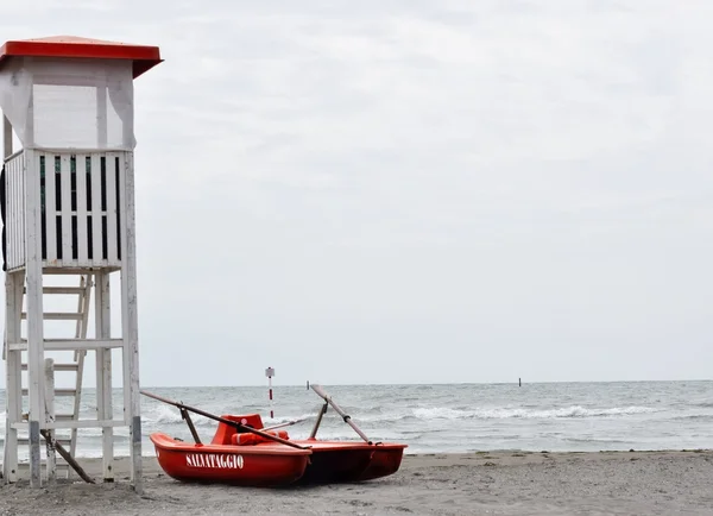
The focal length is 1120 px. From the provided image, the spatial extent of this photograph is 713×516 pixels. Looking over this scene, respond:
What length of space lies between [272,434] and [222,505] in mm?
2471

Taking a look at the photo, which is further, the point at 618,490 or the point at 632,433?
the point at 632,433

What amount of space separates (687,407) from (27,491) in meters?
37.8

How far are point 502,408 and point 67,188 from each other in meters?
36.2

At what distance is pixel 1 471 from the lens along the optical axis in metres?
12.9

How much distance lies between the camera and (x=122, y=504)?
10.7 meters

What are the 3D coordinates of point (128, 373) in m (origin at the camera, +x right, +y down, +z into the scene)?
(-2.24, 1.14, 11.05)

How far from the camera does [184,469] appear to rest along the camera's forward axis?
1376 cm

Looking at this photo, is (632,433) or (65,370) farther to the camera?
(632,433)

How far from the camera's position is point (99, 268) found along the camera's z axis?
11.4m

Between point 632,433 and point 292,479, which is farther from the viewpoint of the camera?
point 632,433

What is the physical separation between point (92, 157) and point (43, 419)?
2.60 m

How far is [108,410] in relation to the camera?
1192 centimetres

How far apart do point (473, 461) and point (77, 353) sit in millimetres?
8262

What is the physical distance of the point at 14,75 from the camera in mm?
11078

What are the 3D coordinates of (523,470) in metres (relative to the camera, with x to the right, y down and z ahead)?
(2.27, 2.89, 15.30)

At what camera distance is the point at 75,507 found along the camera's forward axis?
34.2ft

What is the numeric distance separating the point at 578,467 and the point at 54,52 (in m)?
8.94

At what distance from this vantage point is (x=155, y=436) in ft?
49.0

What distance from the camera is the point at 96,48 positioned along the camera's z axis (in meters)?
11.0

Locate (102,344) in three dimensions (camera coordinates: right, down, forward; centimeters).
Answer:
(-253, 86, 1120)
